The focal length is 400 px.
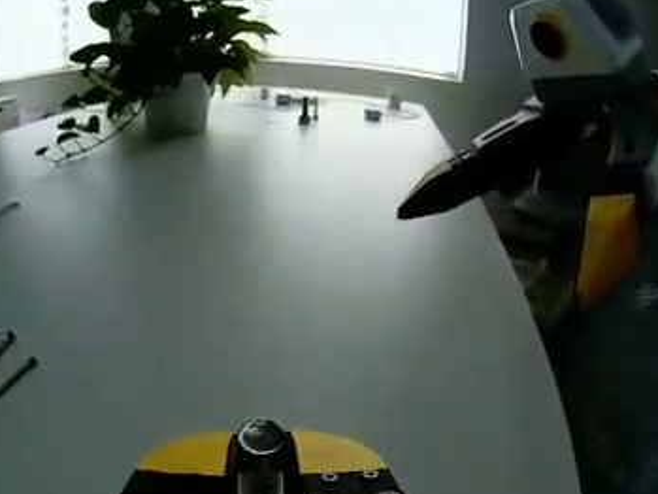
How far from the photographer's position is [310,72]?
217.1 centimetres

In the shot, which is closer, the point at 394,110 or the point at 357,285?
the point at 357,285

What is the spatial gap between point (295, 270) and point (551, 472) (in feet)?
0.78

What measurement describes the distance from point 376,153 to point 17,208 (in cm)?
59.3

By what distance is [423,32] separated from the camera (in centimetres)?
198.1

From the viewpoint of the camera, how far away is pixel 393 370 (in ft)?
0.75

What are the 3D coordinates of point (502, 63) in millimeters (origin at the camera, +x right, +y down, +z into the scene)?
(1013, -1009, 1921)

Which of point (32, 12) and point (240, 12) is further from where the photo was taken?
point (32, 12)

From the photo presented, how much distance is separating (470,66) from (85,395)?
230.3 centimetres

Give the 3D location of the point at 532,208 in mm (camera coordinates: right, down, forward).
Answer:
(799, -151, 1406)

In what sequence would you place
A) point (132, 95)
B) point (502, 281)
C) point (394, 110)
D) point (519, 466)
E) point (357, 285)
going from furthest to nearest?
point (394, 110) → point (132, 95) → point (502, 281) → point (357, 285) → point (519, 466)

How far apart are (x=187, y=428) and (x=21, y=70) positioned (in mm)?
3946

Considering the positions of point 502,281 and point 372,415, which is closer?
point 372,415

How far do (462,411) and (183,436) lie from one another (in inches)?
5.93

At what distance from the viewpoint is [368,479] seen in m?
0.08

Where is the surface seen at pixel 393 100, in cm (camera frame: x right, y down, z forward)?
(26.5, -56.2, 147.0)

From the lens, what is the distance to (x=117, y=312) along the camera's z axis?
241 millimetres

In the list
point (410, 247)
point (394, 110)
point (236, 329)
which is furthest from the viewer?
point (394, 110)

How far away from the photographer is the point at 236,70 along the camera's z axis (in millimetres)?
737

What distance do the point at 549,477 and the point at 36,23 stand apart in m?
3.94

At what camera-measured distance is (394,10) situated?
6.407ft

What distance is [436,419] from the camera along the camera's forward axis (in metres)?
0.20

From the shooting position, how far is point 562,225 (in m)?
1.29
